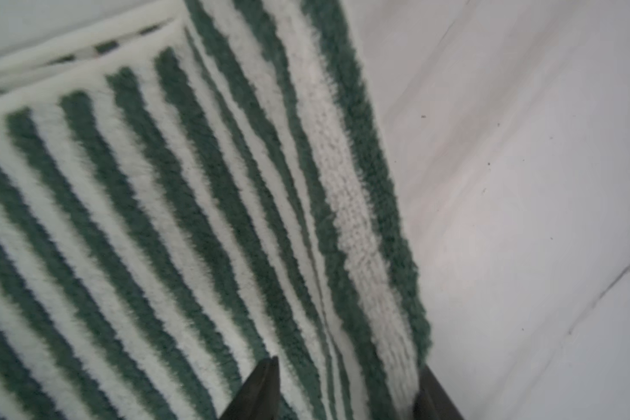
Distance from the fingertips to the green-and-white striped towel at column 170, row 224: eighty-four millimetres.
